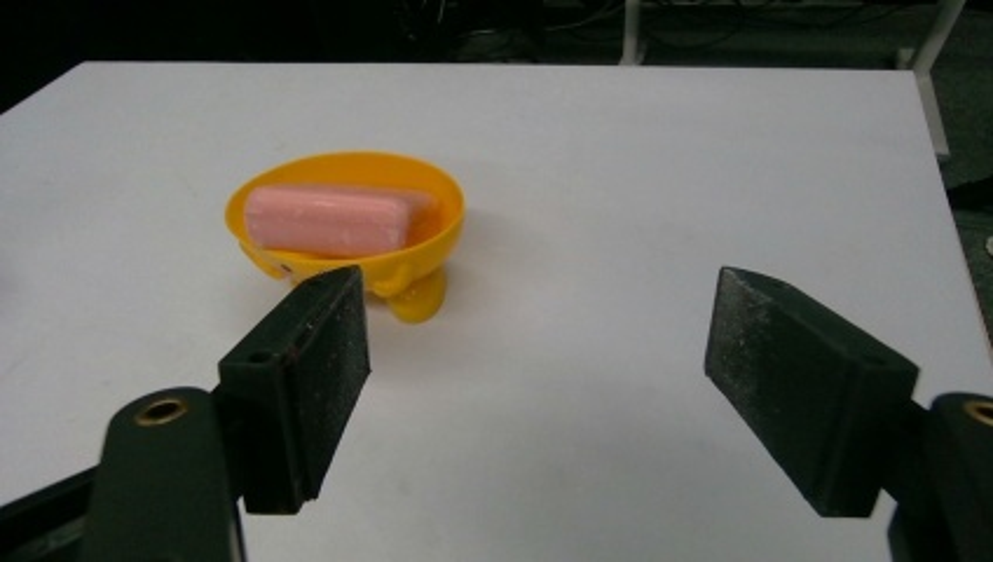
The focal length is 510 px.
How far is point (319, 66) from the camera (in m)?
0.47
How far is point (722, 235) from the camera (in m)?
0.27
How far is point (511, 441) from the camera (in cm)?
21.3
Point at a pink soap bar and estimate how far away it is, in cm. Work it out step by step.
Position in the image: (336, 221)
Opposite edges: (337, 186), (337, 256)
Span in the image = 256 − 186 = 70 px
Real span ≈ 3.1 cm
Depth = focal length × real span ÷ span in the image = 510 × 3.1 ÷ 70 = 22.6 cm
